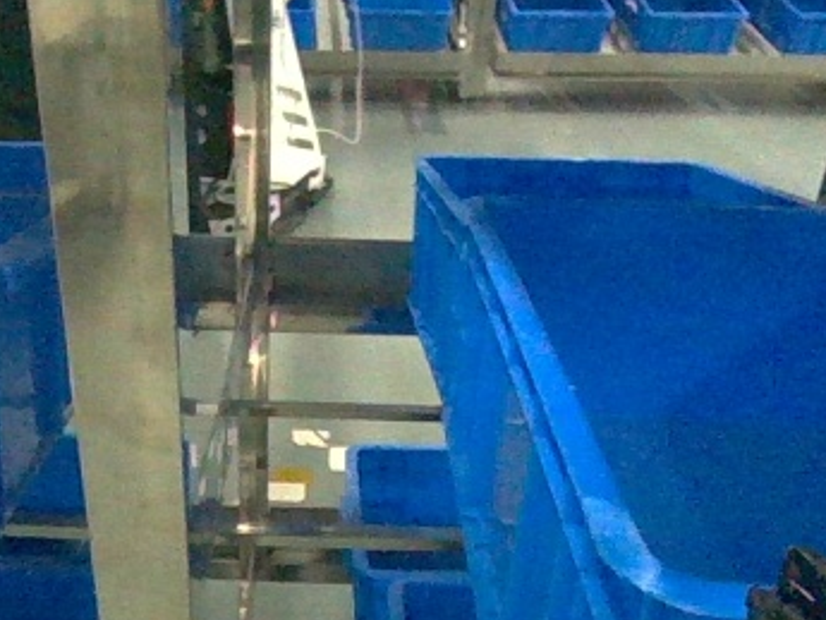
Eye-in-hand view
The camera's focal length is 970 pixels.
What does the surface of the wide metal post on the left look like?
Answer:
It is a dull metallic grey with uneven, smudgy darker patches.
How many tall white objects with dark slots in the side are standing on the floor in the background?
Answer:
There is one.
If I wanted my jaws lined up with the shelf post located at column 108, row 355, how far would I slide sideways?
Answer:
Left 6.8 cm.
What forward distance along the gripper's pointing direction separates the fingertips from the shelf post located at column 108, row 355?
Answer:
~20.8 cm.
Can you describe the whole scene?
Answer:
A large blue plastic bin fills the right side of the view, next to a metal frame with upright posts and horizontal bars. More blue bins sit lower down, on the left and in a row at the back. The floor is pale, with a few scraps lying on it and a white object with dark slots standing further away.
